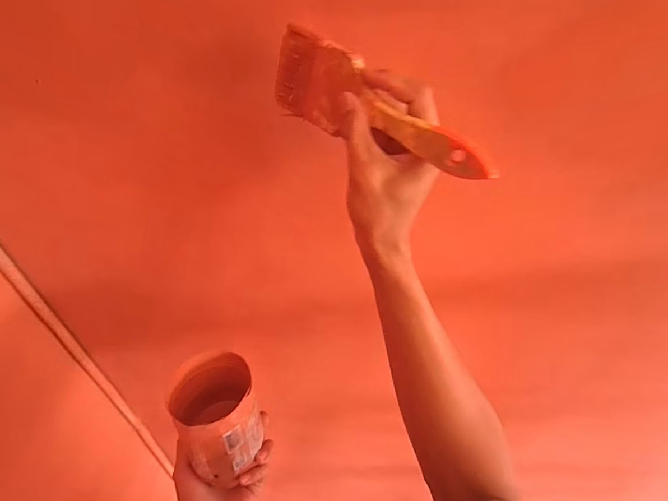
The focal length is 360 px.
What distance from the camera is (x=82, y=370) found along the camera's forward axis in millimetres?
689

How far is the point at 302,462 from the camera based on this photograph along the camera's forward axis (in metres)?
1.360

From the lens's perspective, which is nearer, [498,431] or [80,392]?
[498,431]

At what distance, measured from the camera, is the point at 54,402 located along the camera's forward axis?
0.660m

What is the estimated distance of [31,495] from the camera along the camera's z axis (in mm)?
643

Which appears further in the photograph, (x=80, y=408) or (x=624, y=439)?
(x=624, y=439)

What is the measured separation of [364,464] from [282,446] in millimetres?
314

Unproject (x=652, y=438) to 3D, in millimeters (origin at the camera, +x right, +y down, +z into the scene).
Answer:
(840, 496, 951)

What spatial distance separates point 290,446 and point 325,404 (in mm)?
198

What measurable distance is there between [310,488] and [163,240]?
1210mm

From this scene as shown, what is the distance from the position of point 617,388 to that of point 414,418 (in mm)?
1067

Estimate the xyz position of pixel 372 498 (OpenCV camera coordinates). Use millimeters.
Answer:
(140, 893, 1298)

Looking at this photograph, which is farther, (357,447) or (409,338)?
(357,447)

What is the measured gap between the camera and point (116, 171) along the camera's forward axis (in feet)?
1.576

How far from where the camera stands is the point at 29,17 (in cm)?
38.0

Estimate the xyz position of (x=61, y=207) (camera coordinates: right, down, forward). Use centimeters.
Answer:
(-38.0, -6.0, 50.3)

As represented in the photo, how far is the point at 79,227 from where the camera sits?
20.66 inches

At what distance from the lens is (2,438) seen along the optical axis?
0.587 metres

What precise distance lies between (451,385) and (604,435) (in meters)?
1.133

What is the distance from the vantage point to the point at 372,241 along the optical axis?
0.918 feet

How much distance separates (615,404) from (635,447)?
4.36 inches

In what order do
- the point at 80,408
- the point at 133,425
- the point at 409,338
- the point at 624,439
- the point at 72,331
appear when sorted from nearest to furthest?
1. the point at 409,338
2. the point at 72,331
3. the point at 80,408
4. the point at 133,425
5. the point at 624,439

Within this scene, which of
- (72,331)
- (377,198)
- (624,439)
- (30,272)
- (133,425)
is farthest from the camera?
(624,439)
